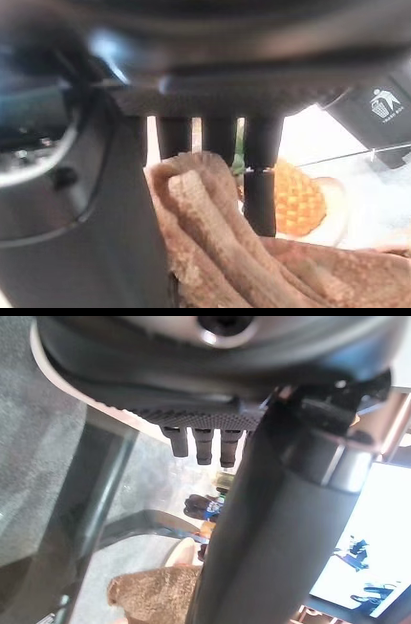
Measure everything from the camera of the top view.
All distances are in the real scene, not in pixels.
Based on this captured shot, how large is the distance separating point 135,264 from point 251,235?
0.143ft

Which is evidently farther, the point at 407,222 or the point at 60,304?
the point at 407,222

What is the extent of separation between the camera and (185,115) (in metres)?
0.093

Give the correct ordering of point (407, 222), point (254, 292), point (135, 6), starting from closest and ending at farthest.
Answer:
point (135, 6), point (254, 292), point (407, 222)

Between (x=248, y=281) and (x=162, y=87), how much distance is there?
0.198ft

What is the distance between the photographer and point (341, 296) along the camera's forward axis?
0.095m

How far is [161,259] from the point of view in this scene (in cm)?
7.2

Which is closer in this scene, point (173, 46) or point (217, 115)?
point (173, 46)

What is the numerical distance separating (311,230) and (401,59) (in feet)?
1.170

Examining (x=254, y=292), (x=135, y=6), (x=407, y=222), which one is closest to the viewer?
(x=135, y=6)

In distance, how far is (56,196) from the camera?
0.047 metres

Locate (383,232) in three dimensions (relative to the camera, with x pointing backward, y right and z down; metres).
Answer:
(-0.324, 0.198, 0.088)

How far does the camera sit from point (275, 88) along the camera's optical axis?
0.064m

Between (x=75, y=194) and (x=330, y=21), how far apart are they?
0.168 feet

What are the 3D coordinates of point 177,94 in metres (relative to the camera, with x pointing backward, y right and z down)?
(-0.066, -0.006, -0.013)

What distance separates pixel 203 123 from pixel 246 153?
2.5 cm

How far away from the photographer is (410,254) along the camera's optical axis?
4.37 inches

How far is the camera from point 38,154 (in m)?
0.048

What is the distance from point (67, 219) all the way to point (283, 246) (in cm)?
7.7

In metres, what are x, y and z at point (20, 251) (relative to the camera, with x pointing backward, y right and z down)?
(-0.049, -0.033, 0.018)

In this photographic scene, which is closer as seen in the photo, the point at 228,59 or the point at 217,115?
the point at 228,59

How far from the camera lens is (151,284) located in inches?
2.62

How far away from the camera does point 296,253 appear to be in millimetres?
100
